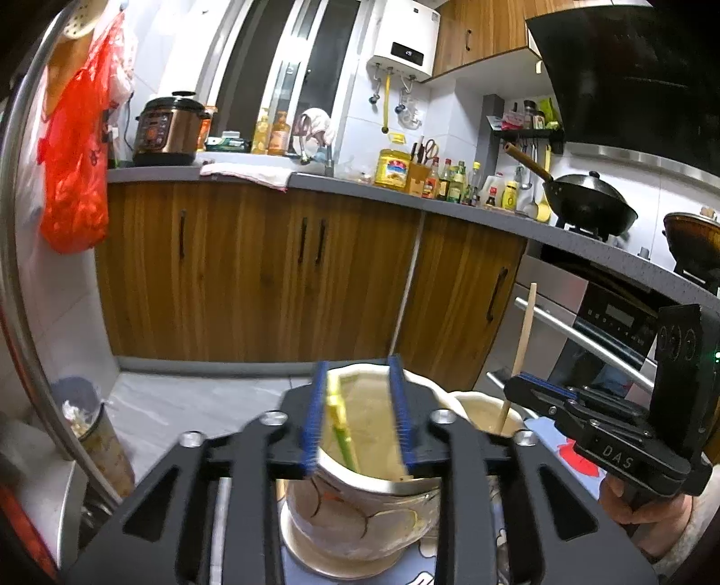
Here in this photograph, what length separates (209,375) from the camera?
3.139 feet

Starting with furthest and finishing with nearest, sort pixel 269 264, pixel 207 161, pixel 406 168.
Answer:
pixel 406 168, pixel 207 161, pixel 269 264

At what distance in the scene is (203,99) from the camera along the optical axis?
3.397ft

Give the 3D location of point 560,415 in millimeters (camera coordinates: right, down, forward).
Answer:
(118, 70, 121)

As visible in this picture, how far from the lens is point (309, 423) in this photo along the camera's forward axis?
7.8 cm

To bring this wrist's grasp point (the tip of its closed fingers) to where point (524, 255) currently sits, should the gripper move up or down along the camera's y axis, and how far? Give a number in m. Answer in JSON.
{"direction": "up", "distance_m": 0.137}

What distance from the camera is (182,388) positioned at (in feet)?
2.831

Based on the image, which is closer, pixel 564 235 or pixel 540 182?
pixel 564 235

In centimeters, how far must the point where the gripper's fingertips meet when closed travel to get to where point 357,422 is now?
4.3

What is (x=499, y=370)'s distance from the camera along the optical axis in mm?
652

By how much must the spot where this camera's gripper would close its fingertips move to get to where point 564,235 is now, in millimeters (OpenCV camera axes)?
(428, -164, 324)

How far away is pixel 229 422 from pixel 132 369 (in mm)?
504

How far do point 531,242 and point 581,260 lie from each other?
14.2 cm

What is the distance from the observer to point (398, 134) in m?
1.248

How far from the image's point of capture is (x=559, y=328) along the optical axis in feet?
1.499

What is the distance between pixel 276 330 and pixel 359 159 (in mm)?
953

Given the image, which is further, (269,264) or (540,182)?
(540,182)

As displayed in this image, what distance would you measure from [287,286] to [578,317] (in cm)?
85.8

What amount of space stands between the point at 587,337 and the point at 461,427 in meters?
0.523

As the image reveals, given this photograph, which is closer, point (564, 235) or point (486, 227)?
point (564, 235)

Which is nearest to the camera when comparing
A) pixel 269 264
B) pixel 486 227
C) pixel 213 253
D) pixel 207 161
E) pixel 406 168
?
pixel 486 227

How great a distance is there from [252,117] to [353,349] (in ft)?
4.305

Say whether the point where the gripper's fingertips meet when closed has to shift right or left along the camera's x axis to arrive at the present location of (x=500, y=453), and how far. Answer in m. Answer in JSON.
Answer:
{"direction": "right", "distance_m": 0.041}

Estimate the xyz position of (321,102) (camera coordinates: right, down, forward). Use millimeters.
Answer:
(-224, -1133, 1316)

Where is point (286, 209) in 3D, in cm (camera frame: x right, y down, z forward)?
(-23.2, -27.9, 82.5)

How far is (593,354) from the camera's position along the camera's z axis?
0.403 m

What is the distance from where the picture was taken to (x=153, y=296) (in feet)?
2.484
